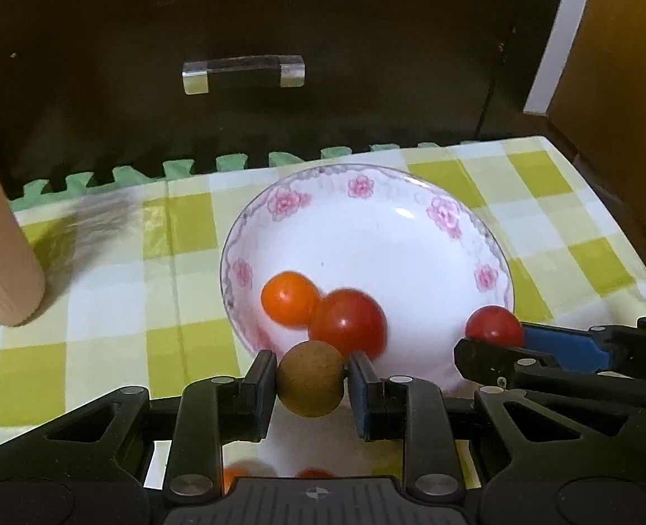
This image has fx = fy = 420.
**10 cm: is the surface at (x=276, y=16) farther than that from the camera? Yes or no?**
Yes

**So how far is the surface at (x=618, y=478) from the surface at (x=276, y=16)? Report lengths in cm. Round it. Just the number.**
32

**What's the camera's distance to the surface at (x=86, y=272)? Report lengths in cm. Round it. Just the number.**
26

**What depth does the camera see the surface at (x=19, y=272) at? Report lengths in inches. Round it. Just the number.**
8

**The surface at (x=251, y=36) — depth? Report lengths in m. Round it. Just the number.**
0.27

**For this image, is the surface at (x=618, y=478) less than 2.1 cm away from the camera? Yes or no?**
No

